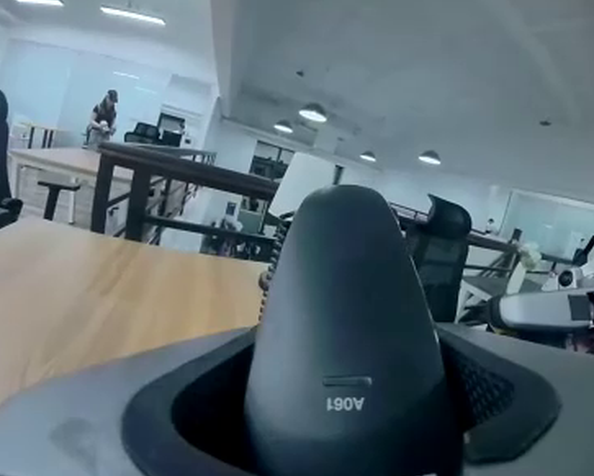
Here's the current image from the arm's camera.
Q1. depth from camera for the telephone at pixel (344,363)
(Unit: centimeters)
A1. around 8 centimeters

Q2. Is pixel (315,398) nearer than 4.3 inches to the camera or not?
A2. yes

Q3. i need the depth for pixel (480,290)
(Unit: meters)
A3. around 1.20 meters

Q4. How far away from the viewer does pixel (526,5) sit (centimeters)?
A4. around 107 centimeters

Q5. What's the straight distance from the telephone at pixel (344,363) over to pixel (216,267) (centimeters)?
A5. around 71 centimeters

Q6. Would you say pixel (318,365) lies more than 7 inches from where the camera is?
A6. no

